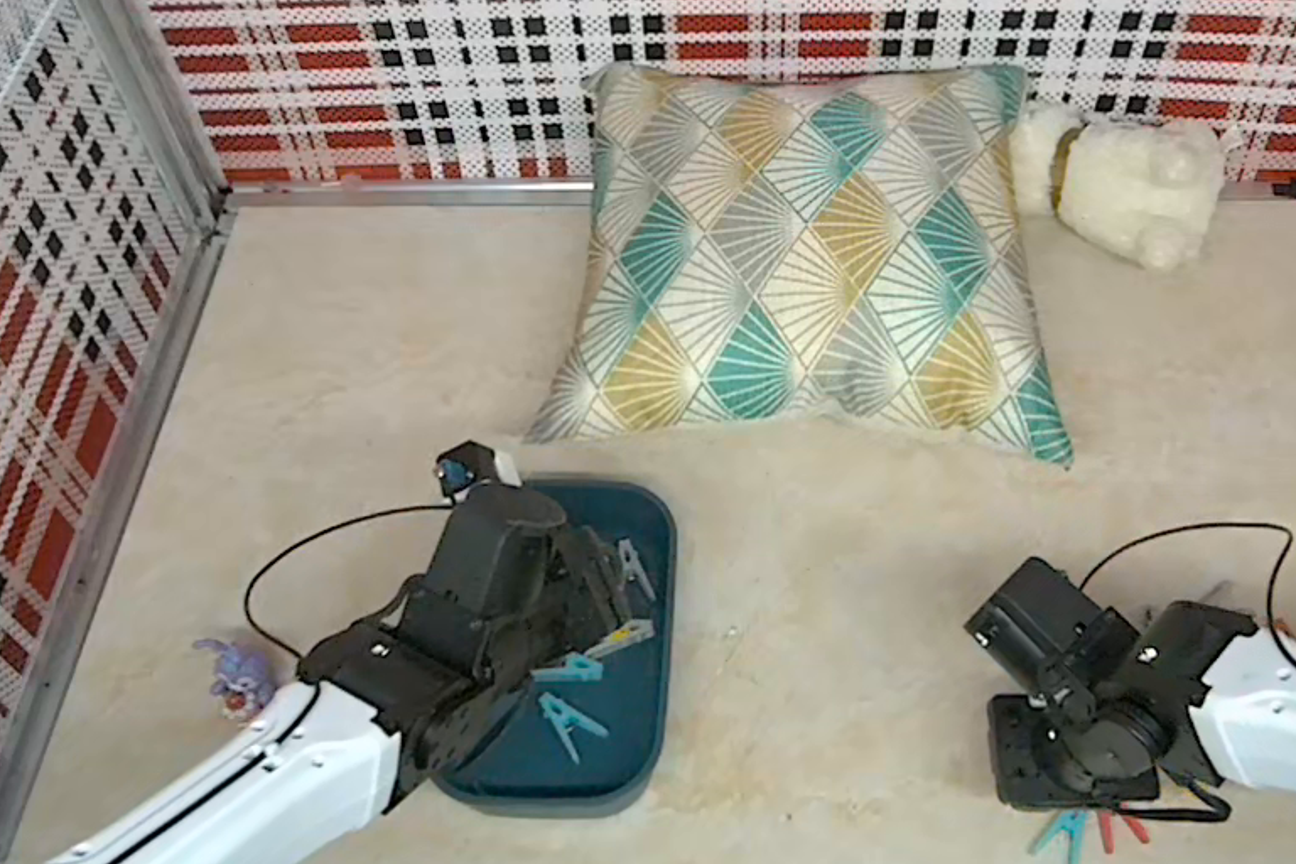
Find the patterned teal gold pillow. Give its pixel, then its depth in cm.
(765, 253), 96.4 cm
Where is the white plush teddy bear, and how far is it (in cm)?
(1116, 194), 112.9 cm
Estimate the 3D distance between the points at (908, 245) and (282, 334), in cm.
59.1
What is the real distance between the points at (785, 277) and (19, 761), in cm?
68.5
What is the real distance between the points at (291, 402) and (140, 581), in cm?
19.0
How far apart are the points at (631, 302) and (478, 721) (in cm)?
40.0
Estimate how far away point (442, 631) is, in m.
0.65
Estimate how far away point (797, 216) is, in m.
0.98
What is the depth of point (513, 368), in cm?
109.6
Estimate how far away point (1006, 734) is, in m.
0.77
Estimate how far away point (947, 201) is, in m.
1.01
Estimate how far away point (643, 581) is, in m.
0.95
